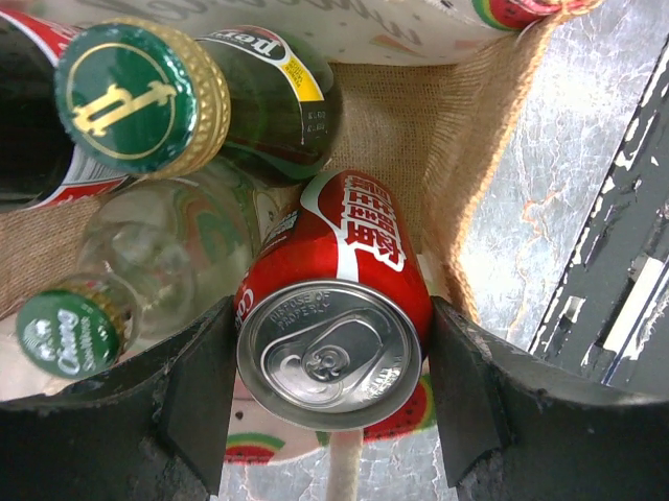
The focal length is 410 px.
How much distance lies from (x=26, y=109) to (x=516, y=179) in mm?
242

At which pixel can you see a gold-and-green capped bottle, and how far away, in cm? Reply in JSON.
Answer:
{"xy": [141, 94], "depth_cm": 7.0}

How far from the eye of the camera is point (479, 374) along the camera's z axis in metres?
0.088

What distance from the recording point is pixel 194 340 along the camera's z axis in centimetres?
10.0

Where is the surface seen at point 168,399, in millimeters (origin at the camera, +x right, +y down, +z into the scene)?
(-33, 29, 78)

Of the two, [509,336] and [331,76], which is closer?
[331,76]

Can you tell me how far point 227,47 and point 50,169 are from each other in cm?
5.9

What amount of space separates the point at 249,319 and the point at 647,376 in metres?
0.311

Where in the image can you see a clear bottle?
(157, 251)

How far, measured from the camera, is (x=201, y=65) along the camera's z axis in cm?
7.5

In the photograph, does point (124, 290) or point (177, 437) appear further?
point (124, 290)

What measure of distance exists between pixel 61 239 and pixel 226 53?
139mm

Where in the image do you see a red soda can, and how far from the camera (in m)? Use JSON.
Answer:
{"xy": [335, 334], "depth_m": 0.113}

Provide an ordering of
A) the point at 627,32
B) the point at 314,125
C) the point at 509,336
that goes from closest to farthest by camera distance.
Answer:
the point at 314,125
the point at 627,32
the point at 509,336

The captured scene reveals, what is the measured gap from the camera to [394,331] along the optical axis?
11.3cm

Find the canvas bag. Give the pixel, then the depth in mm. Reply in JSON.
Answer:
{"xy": [392, 115], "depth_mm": 240}

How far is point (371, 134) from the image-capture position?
0.801 feet

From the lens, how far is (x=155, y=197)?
150mm

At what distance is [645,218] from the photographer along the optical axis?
0.257 metres

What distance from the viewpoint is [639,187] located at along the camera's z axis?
25.1cm

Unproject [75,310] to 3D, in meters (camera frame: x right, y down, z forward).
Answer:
(-0.068, 0.016, 0.103)

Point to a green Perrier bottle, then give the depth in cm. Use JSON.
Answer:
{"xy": [277, 94], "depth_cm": 12.3}
